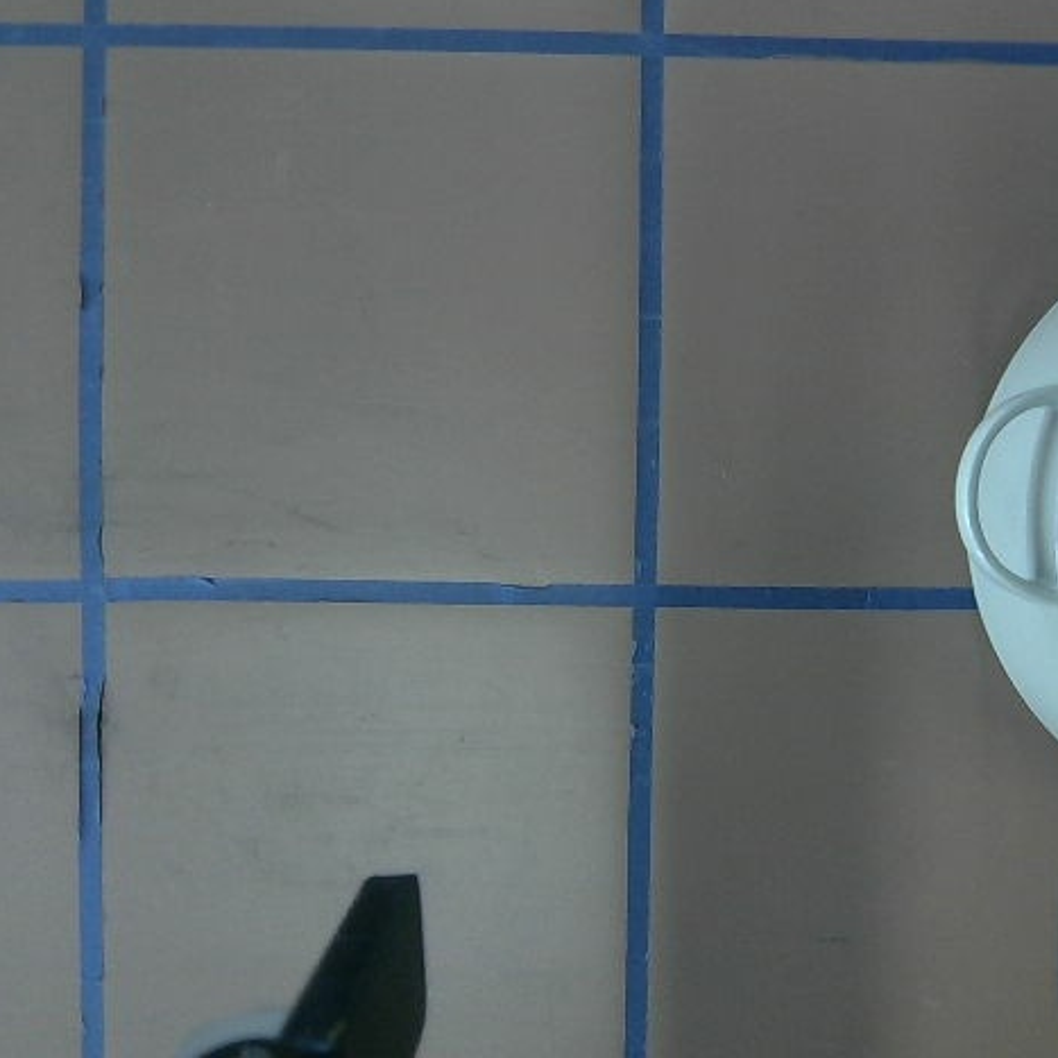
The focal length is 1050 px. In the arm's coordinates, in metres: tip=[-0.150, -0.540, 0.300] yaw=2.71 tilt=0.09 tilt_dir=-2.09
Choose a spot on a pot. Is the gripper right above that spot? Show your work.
Pot: pixel (1054, 628)
Where the gripper would land: (676, 636)
Gap right in the image ≈ 0.126 m
Gap up in the image ≈ 0.016 m
Image right, in the arm's axes = (cos(yaw), sin(yaw)) = (cos(2.71), sin(2.71)) = (-0.908, 0.418)
Image up, in the arm's axes = (-sin(yaw), cos(yaw)) = (-0.418, -0.908)
Move = gap right × image right + gap up × image up = 0.126 × (-0.908, 0.418) + 0.016 × (-0.418, -0.908) = (-0.121, 0.038) m
Goal = tip + move = (-0.150, -0.540) + (-0.121, 0.038) = (-0.271, -0.502) m
Distance to move = √((-0.121)² + 0.038²) = 0.127 m
Lined up (within 0.02 m)? 0.127 ≥ 0.02, so no
